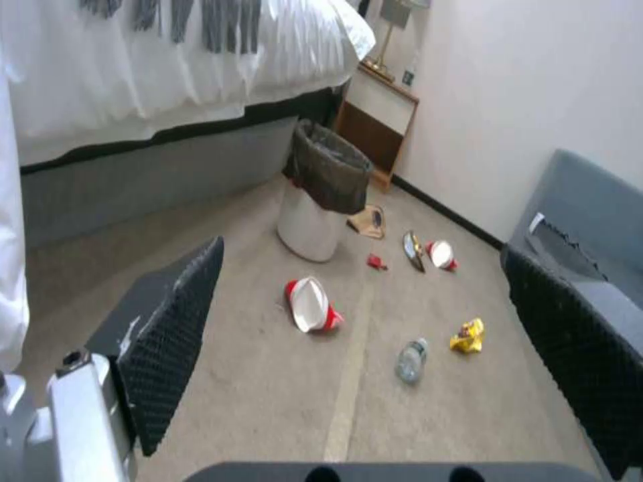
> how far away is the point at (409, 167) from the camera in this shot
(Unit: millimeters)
About 2128mm from the camera.
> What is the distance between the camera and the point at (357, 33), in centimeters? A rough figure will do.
It's 149cm away.
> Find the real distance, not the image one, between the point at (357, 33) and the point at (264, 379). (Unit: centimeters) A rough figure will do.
That's roughly 129cm.
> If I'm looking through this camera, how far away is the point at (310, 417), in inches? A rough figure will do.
About 24in from the camera.
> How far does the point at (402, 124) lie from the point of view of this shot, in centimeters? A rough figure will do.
About 176cm from the camera.
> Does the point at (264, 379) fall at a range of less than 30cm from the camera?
nope
